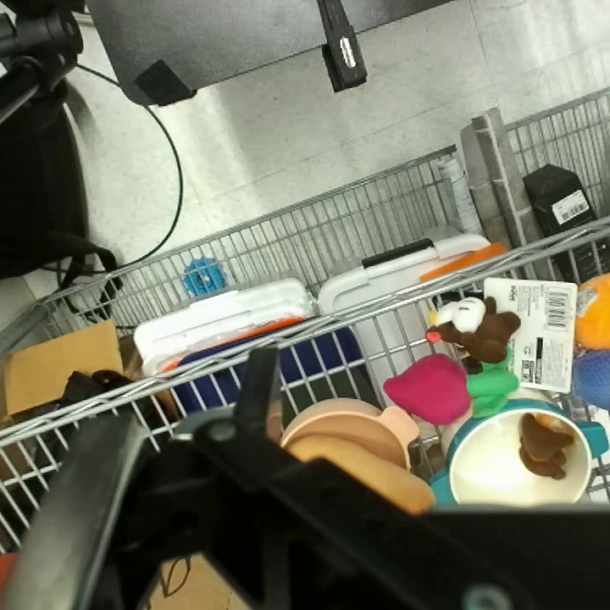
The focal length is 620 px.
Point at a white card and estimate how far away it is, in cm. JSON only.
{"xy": [539, 299], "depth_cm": 52.9}
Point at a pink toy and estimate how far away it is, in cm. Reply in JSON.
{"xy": [426, 390], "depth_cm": 54.6}
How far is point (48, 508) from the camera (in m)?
0.091
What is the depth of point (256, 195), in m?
1.247
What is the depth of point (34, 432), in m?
0.610
